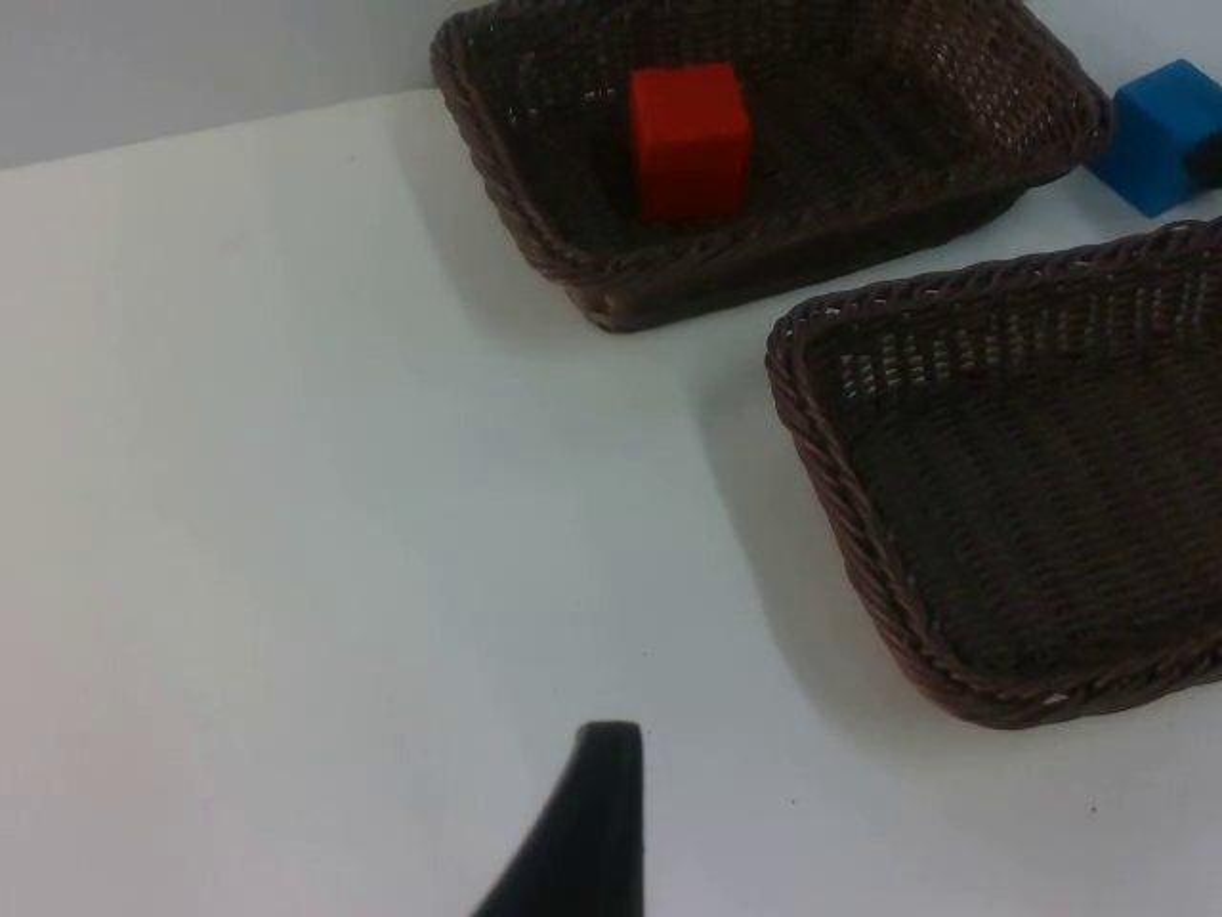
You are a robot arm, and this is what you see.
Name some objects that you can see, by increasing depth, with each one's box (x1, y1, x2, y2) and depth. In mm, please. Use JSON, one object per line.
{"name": "brown wicker basket", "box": [768, 222, 1222, 728], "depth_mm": 501}
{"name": "red cube", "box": [630, 63, 750, 220], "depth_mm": 532}
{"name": "brown wicker basket", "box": [433, 0, 1111, 331], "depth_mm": 613}

